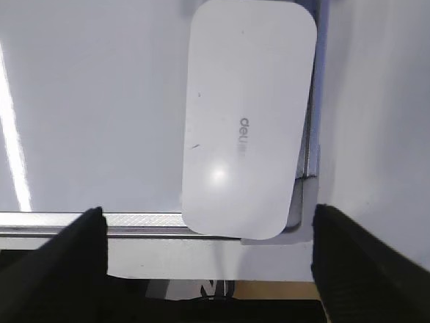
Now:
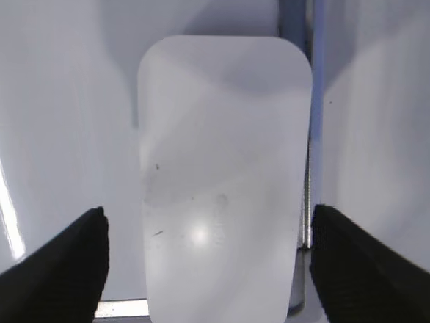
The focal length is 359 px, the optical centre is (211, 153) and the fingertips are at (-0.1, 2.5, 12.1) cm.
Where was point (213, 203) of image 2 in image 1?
[238, 124]
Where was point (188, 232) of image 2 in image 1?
[218, 147]
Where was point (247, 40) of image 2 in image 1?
[271, 4]
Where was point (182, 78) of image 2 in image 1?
[222, 30]
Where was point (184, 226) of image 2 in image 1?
[215, 142]
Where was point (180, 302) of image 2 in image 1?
[208, 206]
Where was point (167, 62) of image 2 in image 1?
[212, 17]
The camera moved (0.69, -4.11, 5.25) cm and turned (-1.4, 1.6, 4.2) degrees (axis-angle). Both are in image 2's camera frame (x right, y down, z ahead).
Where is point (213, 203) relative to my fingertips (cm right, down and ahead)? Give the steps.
Same point in image 1: (238, 124)
Lens distortion: small
Without the rotation = (238, 124) rotated by (1.4, -1.6, -4.2) degrees = (225, 114)
Shift in y = 114 - 203 = -89 px
Pixels from centre = 114 - 153 = -39 px
Depth = (focal length × move down - pixels from centre × move ahead) / shift = (359 × (-4.11) - (-39) × 5.25) / (-89) = (-1475.49 - (-204.75)) / (-89) = -1270.74 / (-89) = 14.3 cm
Right of the camera = (x - centre x) × depth / focal length = (213 - 211) × 14.3 / 359 = 0.1 cm
Down from the camera = (y - centre y) × depth / focal length = (203 - 153) × 14.3 / 359 = 2.0 cm
From the fingertips = (right, down, depth) - fingertips = (0.1, 2.0, 14.3) - (-0.1, 2.5, 12.1) = (0.2, -0.5, 2.2) cm
Between the fingers? no
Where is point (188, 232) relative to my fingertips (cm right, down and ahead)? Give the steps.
Same point in image 1: (218, 147)
Lens distortion: small
Without the rotation = (218, 147) rotated by (1.4, -1.6, -4.2) degrees = (207, 138)
Shift in y = 138 - 232 = -94 px
Pixels from centre = 138 - 153 = -15 px
Depth = (focal length × move down - pixels from centre × move ahead) / shift = (359 × (-4.11) - (-15) × 5.25) / (-94) = (-1475.49 - (-78.75)) / (-94) = -1396.74 / (-94) = 14.9 cm
Right of the camera = (x - centre x) × depth / focal length = (188 - 211) × 14.9 / 359 = -1.0 cm
Down from the camera = (y - centre y) × depth / focal length = (232 - 153) × 14.9 / 359 = 3.3 cm
From the fingertips = (right, down, depth) - fingertips = (-1.0, 3.3, 14.9) - (-0.1, 2.5, 12.1) = (-0.9, 0.8, 2.8) cm
Between the fingers? no
